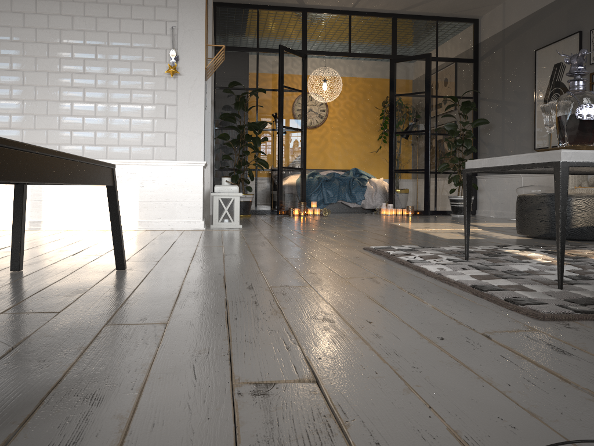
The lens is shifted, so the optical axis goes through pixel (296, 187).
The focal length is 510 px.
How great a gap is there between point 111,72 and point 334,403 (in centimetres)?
408

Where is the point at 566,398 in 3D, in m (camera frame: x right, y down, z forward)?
(0.47, 0.37, 0.90)

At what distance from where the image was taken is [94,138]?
4.32m

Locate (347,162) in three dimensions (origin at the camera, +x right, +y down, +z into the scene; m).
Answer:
(1.02, -0.50, 10.27)

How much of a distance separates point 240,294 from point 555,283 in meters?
1.17

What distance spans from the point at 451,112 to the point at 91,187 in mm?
5461

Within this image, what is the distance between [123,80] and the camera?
4.36 m

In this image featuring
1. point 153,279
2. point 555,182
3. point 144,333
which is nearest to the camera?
point 144,333

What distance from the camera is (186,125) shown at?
175 inches

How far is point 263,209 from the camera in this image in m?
7.35

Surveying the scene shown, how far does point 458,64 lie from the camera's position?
7.81m

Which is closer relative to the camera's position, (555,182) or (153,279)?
(555,182)

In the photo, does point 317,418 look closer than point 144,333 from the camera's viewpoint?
Yes

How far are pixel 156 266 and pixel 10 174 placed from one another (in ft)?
4.34

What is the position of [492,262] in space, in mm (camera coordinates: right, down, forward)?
(930, 356, 2444)

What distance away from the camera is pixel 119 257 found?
2.21m

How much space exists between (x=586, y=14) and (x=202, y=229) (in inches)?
184

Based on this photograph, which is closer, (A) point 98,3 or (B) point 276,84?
(A) point 98,3

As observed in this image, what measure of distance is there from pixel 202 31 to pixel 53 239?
214cm

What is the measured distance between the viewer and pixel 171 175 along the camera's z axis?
444cm

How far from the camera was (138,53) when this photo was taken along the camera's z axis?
4377mm

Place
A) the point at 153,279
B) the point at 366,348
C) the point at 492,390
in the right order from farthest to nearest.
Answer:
1. the point at 153,279
2. the point at 366,348
3. the point at 492,390

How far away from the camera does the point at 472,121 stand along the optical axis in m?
7.84
